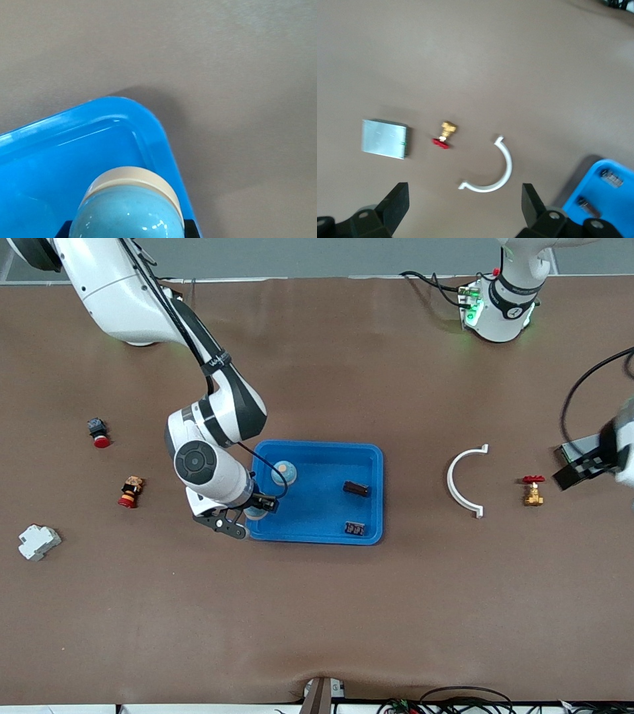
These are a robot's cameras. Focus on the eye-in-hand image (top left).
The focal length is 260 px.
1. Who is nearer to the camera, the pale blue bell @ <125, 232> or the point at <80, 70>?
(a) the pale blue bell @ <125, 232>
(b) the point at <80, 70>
(a)
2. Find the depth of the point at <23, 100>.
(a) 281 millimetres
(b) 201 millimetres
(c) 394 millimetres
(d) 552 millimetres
(b)
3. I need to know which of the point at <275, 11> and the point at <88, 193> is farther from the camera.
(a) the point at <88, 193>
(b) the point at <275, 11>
(b)
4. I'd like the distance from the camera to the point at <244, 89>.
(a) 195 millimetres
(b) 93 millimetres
(a)
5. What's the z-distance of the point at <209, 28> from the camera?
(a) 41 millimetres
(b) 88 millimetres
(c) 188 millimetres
(c)
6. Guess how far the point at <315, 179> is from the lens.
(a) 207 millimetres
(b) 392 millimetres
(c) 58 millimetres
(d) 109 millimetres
(a)
